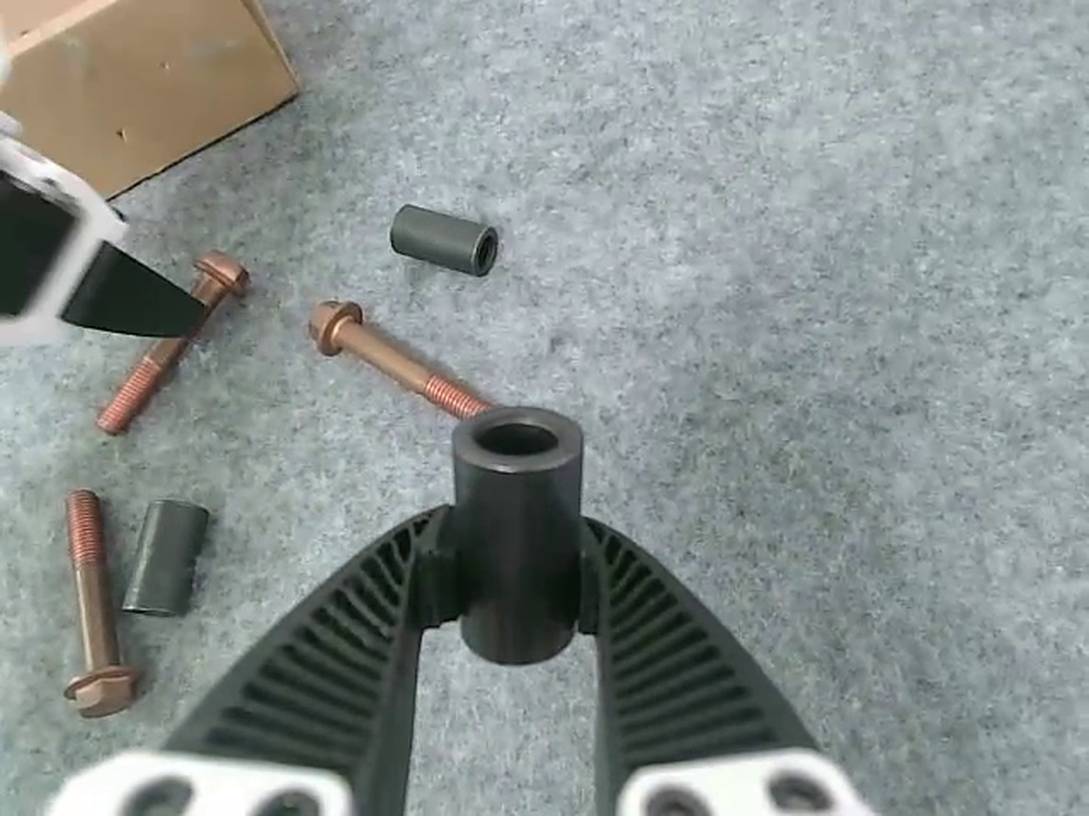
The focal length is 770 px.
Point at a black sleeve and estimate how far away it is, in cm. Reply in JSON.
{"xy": [514, 493], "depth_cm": 11.2}
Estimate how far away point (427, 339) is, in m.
0.269
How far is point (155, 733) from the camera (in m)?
0.232
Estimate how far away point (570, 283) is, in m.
0.268
